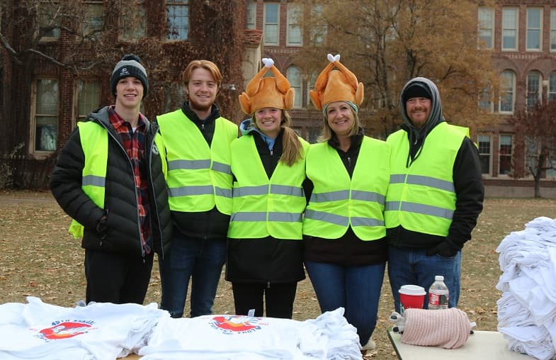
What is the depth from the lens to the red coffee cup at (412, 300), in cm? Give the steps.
Opposite edges: (402, 285), (402, 313)
True span across the view ≈ 16.4 cm
Span in the image = 313 - 285 = 28 px
Focal length ≈ 540 px
Depth = focal length · true span / span in the image = 540 · 16.4 / 28 = 316.3 cm
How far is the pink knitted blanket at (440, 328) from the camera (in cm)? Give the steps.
Opposite edges: (403, 328), (470, 328)
True span across the view ≈ 36.0 cm
Span in the image = 470 - 403 = 67 px
Depth = focal length · true span / span in the image = 540 · 36.0 / 67 = 290.1 cm
